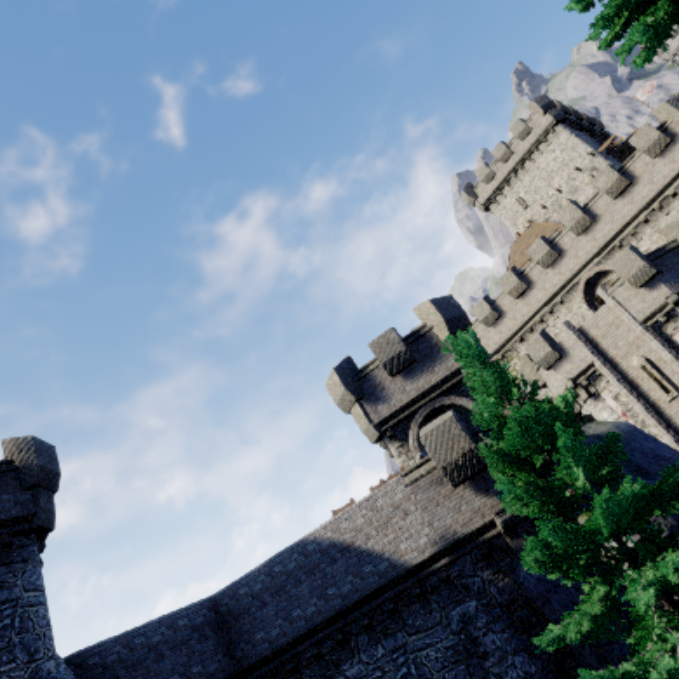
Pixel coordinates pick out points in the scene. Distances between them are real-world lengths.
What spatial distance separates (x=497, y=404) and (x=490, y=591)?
7.22 metres

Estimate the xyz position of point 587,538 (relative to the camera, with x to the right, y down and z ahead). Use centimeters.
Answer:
(491, 396, 1234)

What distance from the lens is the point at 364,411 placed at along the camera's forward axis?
25.1 m

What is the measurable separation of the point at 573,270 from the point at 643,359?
8.48 m

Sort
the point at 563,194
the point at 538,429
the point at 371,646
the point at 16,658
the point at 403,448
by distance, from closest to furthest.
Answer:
the point at 538,429, the point at 16,658, the point at 371,646, the point at 403,448, the point at 563,194

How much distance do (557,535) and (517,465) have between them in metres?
2.07

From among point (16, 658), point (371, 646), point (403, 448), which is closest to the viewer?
point (16, 658)

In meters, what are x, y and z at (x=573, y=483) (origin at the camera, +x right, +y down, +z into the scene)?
(5.15, 3.15, 13.60)

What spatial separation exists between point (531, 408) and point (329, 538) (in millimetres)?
9543

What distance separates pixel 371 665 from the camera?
18612 mm

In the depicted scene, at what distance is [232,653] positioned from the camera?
19.8 metres

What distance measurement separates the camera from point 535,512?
525 inches

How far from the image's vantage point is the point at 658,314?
1246 inches

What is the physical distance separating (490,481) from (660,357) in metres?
18.4

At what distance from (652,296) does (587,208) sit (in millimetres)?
8735

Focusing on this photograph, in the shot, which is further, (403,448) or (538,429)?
(403,448)

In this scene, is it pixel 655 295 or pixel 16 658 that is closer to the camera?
pixel 16 658

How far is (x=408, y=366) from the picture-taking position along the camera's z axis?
25.0 m

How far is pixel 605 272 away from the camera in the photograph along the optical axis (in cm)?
3810

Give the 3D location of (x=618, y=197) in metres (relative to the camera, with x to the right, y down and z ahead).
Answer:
(17.14, -9.08, 36.52)

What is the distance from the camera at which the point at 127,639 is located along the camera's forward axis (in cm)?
1894

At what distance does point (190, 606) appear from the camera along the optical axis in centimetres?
2020

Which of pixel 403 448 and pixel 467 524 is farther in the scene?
pixel 403 448
